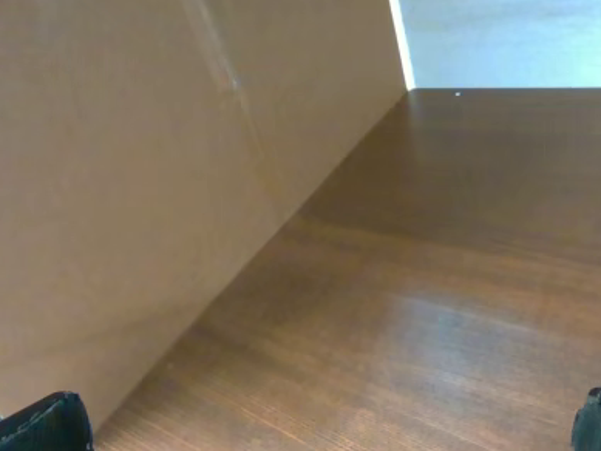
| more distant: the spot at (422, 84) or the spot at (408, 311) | spot at (422, 84) |
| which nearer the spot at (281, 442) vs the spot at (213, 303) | spot at (281, 442) |
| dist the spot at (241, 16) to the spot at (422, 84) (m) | 0.461 |
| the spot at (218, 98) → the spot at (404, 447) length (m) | 0.437 |
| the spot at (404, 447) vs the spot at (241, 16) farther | spot at (241, 16) |
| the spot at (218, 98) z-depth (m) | 0.617 |
